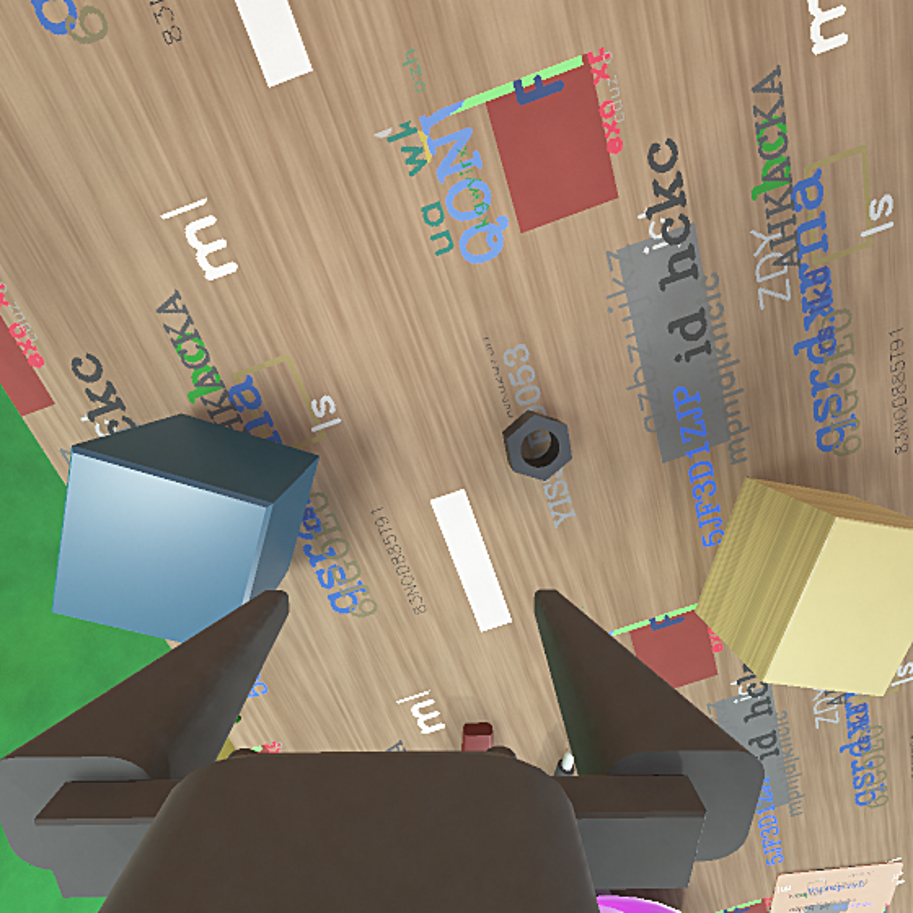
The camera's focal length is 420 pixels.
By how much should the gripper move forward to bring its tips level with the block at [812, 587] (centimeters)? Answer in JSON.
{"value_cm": 3.6}
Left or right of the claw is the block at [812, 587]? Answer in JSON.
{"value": "right"}
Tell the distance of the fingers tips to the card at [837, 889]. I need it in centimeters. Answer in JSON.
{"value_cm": 40.2}
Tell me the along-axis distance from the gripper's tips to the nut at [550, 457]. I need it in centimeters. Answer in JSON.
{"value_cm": 7.4}
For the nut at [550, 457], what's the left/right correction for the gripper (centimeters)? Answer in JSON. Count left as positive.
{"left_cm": -5.5}
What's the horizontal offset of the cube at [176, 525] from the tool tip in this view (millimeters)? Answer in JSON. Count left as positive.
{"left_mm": 74}
